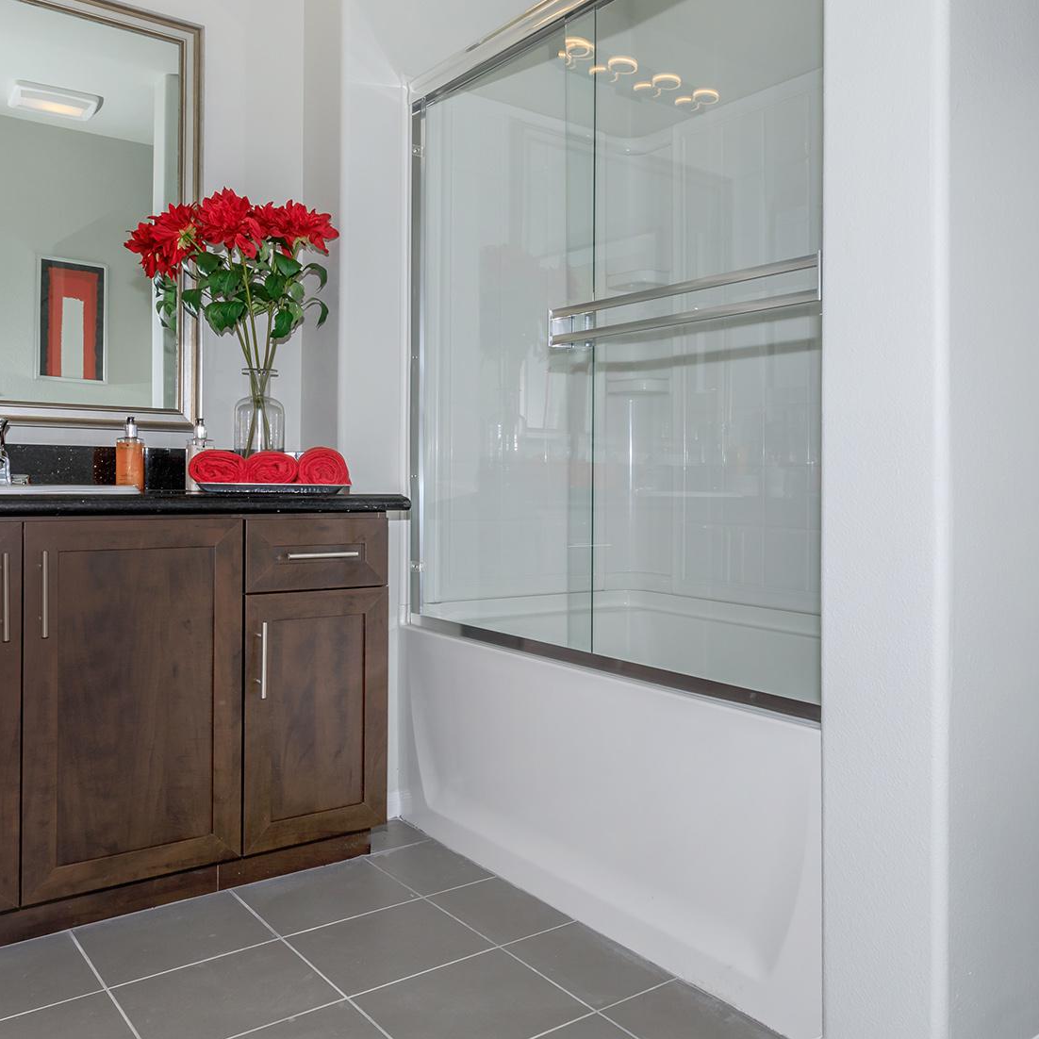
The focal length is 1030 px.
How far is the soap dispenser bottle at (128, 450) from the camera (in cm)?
249.0
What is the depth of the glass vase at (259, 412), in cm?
261.3
